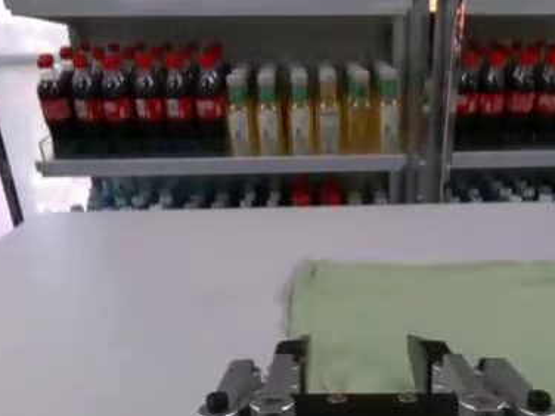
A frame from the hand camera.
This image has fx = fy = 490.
Q: depth of the spot at (523, 37)
A) 137 cm B) 270 cm C) 70 cm
A: A)
Q: Calculate the distance from the spot at (145, 230) to the spot at (523, 37).
A) 69 cm B) 127 cm
A: B)
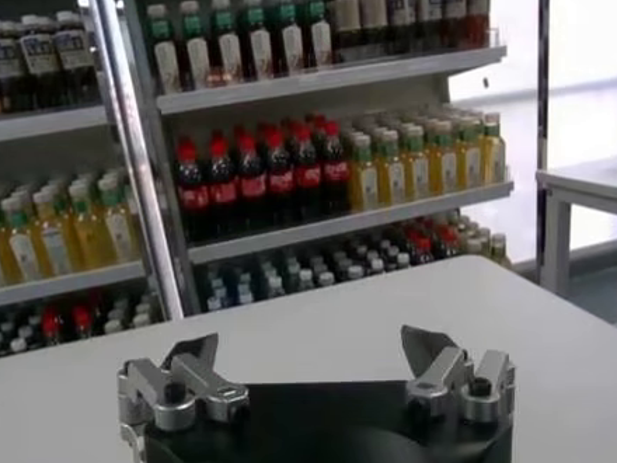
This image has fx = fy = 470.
Q: depth of the spot at (442, 0)
A) 416 cm B) 177 cm C) 271 cm D) 115 cm
A: D)
Q: Calculate the distance from the spot at (3, 160) to the spot at (181, 285).
A) 69 cm B) 44 cm C) 106 cm
A: A)
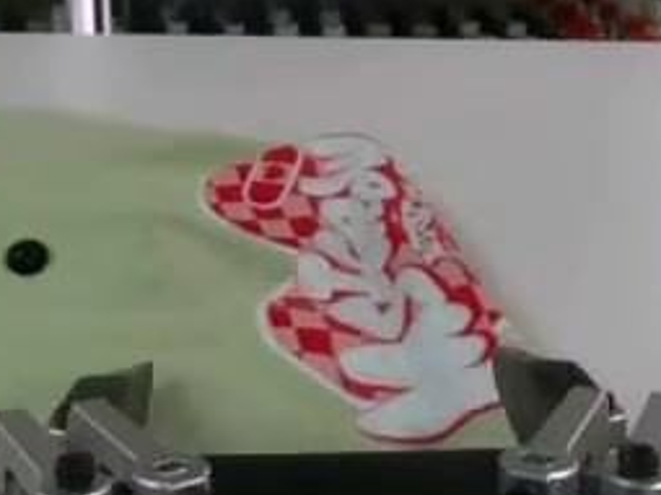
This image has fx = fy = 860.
Q: depth of the spot at (250, 22)
A) 122 cm B) 60 cm
A: A)
Q: Calculate the distance from the spot at (180, 200) to the spot at (532, 58).
A) 20 cm B) 31 cm
A: B)
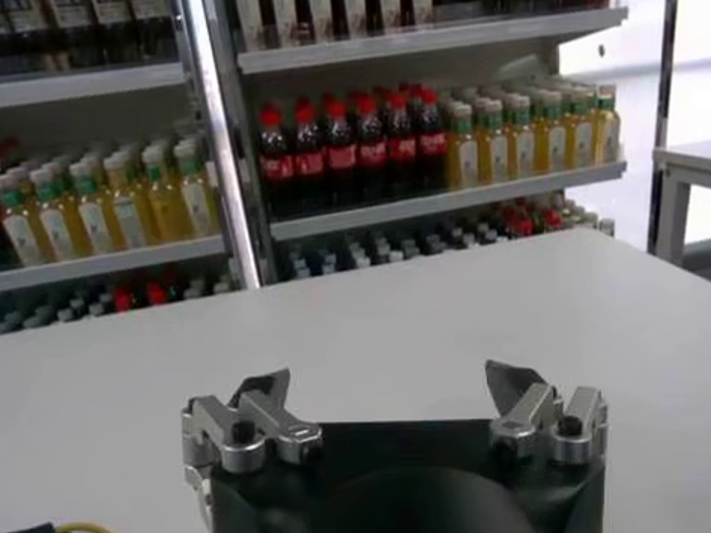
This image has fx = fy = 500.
Q: depth of the spot at (178, 433)
A) 53 cm B) 75 cm C) 27 cm D) 38 cm
A: D)
Q: Calculate the distance from the spot at (178, 433) to the spot at (199, 364).
A) 6 cm B) 10 cm
A: B)
